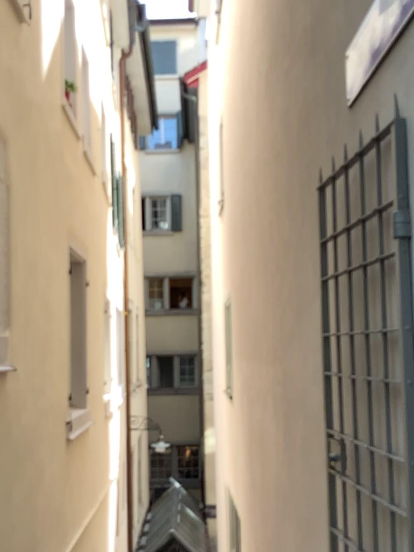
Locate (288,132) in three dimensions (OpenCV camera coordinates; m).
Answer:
(0.46, -0.82, 3.98)

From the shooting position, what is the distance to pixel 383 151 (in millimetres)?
2157

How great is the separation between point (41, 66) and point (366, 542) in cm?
390

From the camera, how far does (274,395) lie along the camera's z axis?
446cm

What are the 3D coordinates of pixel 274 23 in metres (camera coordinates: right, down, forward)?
(0.42, -1.56, 4.35)

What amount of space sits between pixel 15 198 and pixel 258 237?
171cm

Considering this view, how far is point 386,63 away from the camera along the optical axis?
2153 mm

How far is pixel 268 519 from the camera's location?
15.1ft

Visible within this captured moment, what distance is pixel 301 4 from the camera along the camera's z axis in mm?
3573

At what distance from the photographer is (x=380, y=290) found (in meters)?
2.19

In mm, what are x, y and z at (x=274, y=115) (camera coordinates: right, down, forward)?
(419, -991, 4342)

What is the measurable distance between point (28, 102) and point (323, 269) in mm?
2557

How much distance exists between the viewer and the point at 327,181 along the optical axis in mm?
2890

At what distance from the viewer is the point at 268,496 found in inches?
182

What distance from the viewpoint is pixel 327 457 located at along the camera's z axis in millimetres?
2947
